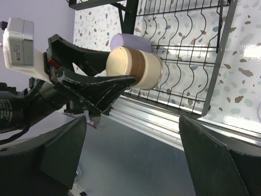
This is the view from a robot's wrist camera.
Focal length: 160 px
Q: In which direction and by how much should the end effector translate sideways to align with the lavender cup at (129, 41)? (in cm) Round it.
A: left: 1 centimetre
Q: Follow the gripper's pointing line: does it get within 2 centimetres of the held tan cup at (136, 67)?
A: no
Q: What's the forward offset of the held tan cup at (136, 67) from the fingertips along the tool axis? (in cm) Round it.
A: 13 centimetres
